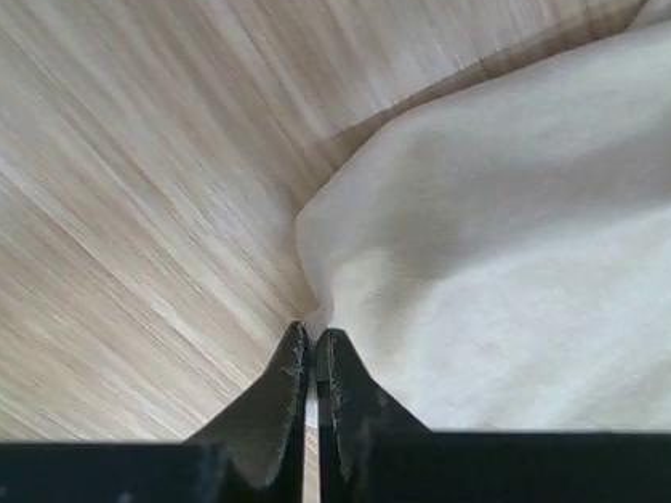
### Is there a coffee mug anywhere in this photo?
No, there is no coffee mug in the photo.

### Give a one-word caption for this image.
Fabric

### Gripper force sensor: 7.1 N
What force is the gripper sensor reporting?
The gripper force sensor reports 7.1 N.

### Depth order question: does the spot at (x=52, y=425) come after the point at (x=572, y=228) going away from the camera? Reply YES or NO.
YES

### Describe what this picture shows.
A dark two-fingered gripper is at the edge of a pale piece of fabric lying on a light wood-grain surface.

